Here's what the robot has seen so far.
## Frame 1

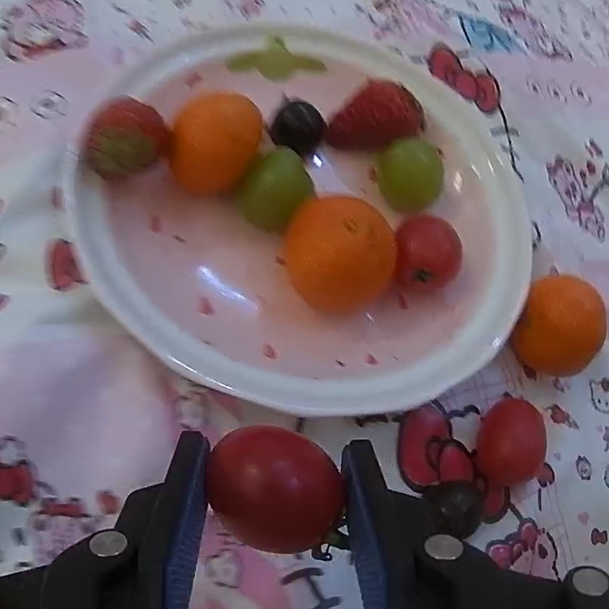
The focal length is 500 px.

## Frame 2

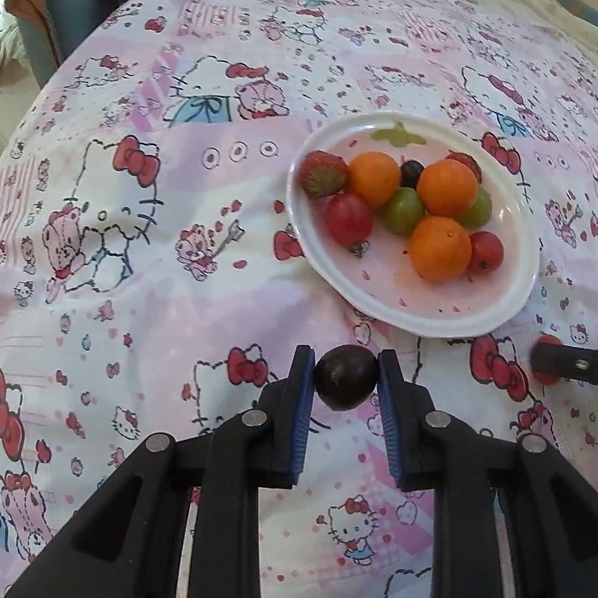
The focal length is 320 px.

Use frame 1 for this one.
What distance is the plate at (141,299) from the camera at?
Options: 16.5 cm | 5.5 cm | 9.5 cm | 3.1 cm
16.5 cm
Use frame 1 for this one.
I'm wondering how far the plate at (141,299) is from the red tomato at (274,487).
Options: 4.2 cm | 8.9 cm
8.9 cm
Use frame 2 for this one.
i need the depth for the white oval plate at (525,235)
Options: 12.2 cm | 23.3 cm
23.3 cm
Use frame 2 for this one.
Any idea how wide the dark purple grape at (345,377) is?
2.5 cm.
